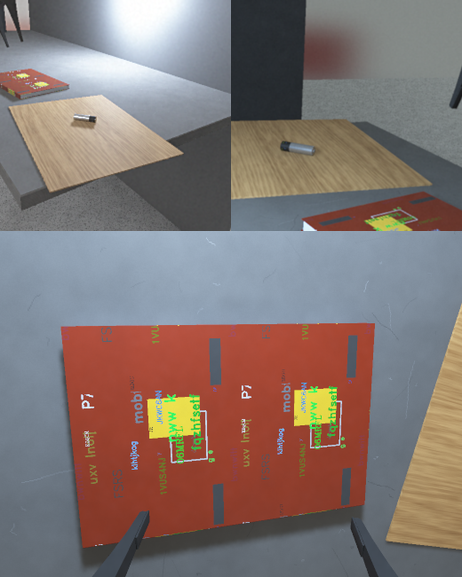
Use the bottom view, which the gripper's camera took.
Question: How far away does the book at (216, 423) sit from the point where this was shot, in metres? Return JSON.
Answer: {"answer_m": 0.292}

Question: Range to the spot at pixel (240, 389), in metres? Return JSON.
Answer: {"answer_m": 0.291}

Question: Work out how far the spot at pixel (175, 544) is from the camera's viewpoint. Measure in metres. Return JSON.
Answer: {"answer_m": 0.319}

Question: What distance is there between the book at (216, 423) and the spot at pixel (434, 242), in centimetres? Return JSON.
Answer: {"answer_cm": 23.8}

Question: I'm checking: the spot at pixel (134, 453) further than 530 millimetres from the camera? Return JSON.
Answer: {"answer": false}

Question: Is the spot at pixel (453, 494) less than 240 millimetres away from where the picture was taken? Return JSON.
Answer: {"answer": false}

